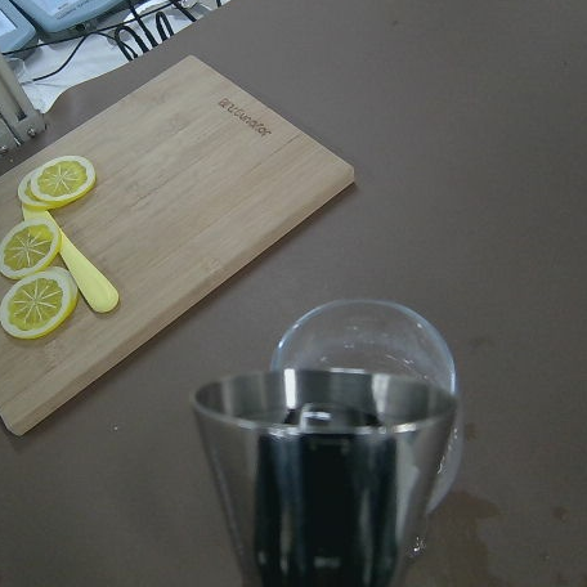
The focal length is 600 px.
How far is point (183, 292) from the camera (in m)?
0.45
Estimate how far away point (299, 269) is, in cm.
46.6
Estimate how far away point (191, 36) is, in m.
0.66
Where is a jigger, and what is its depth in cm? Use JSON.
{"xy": [326, 457], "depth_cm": 16.9}
